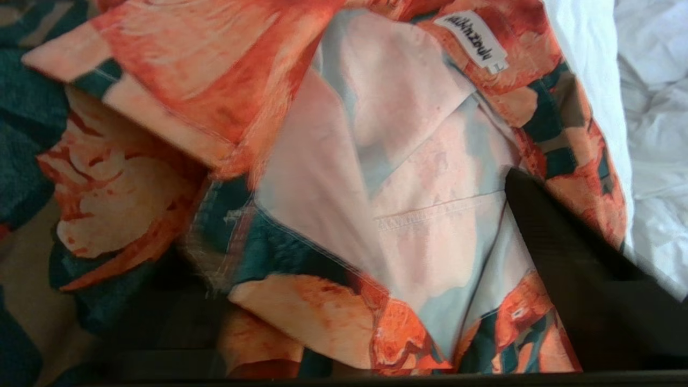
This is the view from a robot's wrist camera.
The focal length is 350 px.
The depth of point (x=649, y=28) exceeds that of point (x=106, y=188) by 742 millimetres.
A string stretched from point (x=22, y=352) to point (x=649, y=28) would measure 1201 millimetres.
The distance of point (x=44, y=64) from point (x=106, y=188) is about 34 millimetres.
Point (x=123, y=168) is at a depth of 100 millimetres.
